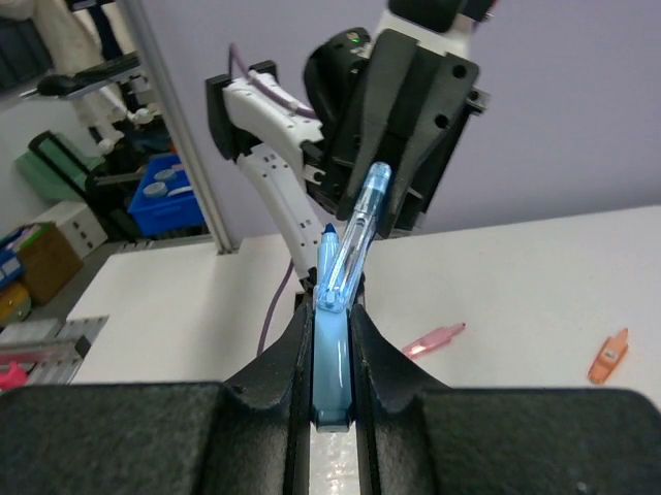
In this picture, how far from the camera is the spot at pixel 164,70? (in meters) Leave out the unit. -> 0.683
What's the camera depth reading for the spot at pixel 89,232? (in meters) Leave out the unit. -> 2.608
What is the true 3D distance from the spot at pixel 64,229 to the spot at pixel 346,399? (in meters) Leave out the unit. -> 2.862
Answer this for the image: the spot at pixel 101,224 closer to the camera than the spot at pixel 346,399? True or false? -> false
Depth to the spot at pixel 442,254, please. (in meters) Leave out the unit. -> 0.792
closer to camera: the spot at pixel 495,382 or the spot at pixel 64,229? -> spot at pixel 495,382
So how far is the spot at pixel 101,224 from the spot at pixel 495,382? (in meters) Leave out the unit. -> 2.814
